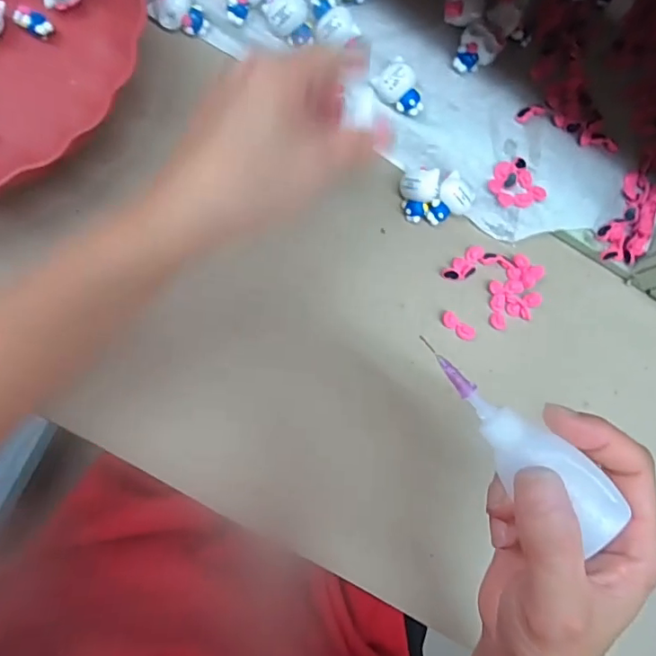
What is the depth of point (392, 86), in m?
0.323
